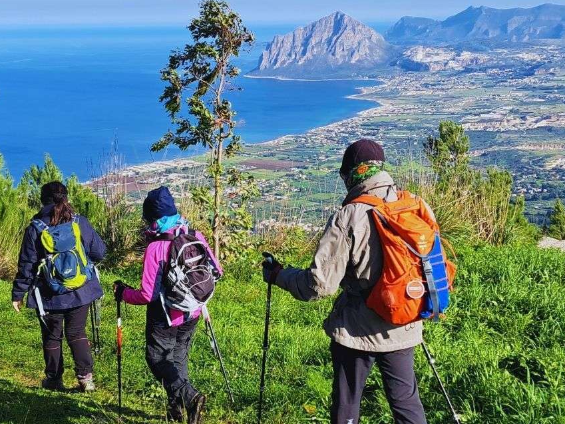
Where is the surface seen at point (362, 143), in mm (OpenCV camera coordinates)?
(467, -401, 4105)

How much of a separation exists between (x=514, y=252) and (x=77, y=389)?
22.7 ft

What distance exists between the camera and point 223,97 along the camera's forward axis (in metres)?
10.9

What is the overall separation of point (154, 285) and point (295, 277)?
1285 mm

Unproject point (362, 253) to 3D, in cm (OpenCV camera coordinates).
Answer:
(43, 23, 382)

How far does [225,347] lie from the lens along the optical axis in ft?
23.5

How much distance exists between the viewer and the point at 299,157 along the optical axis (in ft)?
144

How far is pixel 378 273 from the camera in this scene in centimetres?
382

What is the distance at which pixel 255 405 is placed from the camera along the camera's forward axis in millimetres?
5683

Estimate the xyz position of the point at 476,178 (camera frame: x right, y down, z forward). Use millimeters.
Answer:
(3887, -667, 14103)

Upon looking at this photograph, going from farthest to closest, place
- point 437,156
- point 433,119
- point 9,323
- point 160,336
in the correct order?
point 433,119 > point 437,156 > point 9,323 > point 160,336

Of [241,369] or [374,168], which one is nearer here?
[374,168]

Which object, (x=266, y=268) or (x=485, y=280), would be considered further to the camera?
(x=485, y=280)

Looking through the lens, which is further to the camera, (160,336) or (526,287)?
(526,287)

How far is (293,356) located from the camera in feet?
21.7

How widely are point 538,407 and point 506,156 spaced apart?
67.0 metres

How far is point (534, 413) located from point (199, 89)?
7085 millimetres

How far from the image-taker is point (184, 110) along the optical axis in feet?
51.8

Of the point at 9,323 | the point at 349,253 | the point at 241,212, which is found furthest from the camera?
the point at 241,212

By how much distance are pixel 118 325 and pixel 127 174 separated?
12.2 meters

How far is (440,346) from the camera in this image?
261 inches

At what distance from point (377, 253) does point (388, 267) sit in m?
0.12

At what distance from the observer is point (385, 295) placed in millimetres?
3755
